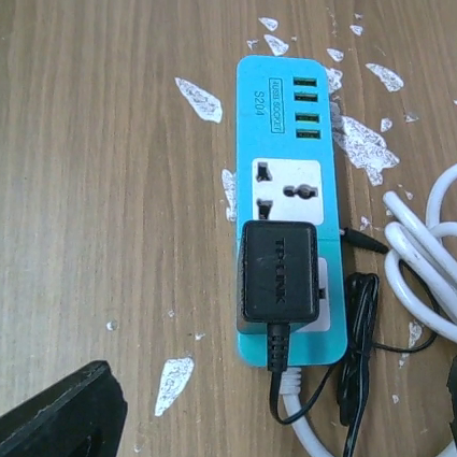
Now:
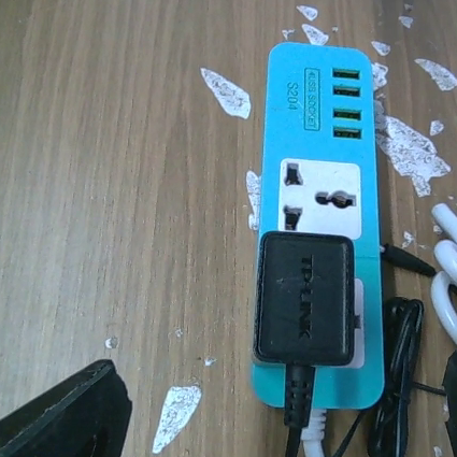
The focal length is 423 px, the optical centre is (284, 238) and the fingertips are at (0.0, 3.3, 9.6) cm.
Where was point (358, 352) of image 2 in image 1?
[324, 317]
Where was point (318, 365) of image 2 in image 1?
[292, 323]
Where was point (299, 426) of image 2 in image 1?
[279, 371]
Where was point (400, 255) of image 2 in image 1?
[358, 237]
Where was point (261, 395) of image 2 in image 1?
[246, 358]
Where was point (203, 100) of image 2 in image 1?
[179, 107]
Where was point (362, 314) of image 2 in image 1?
[327, 287]
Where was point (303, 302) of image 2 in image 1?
[278, 275]
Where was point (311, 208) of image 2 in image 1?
[280, 200]
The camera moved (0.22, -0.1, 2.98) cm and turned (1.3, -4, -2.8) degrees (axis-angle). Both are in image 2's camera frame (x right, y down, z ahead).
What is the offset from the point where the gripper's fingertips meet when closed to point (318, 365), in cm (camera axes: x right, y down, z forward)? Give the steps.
Same point in image 1: (292, 323)
Lens distortion: small
Corrected for the turn = (292, 323) rotated by (-1.3, 4, 2.8) degrees = (317, 334)
Shift in y = 334 - 365 = -31 px
Pixels from centre = 334 - 238 = 96 px
Depth = (focal length * move down - pixels from centre * move ahead) / shift = (423 * (-0.1) - 96 * 2.98) / (-31) = (-42.3 - 286.08) / (-31) = -328.38 / (-31) = 10.6 cm
Right of the camera = (x - centre x) * depth / focal length = (318 - 284) * 10.6 / 423 = 0.9 cm
Down from the camera = (y - centre y) * depth / focal length = (365 - 238) * 10.6 / 423 = 3.2 cm
From the fingertips = (right, down, depth) - fingertips = (0.9, 3.2, 10.6) - (0.0, 3.3, 9.6) = (0.9, -0.1, 1.0) cm
Would closing now pinch that exact spot? maybe
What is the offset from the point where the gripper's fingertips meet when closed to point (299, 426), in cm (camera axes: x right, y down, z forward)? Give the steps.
Same point in image 1: (279, 371)
Lens distortion: small
Corrected for the turn = (279, 371) rotated by (-1.3, 4, 2.8) degrees = (302, 382)
Shift in y = 382 - 426 = -44 px
Pixels from centre = 382 - 238 = 144 px
Depth = (focal length * move down - pixels from centre * move ahead) / shift = (423 * (-0.1) - 144 * 2.98) / (-44) = (-42.3 - 429.12) / (-44) = -471.42 / (-44) = 10.7 cm
Right of the camera = (x - centre x) * depth / focal length = (299 - 284) * 10.7 / 423 = 0.4 cm
Down from the camera = (y - centre y) * depth / focal length = (426 - 238) * 10.7 / 423 = 4.8 cm
From the fingertips = (right, down, depth) - fingertips = (0.4, 4.8, 10.7) - (0.0, 3.3, 9.6) = (0.4, 1.5, 1.1) cm
Would closing now pinch that exact spot? no
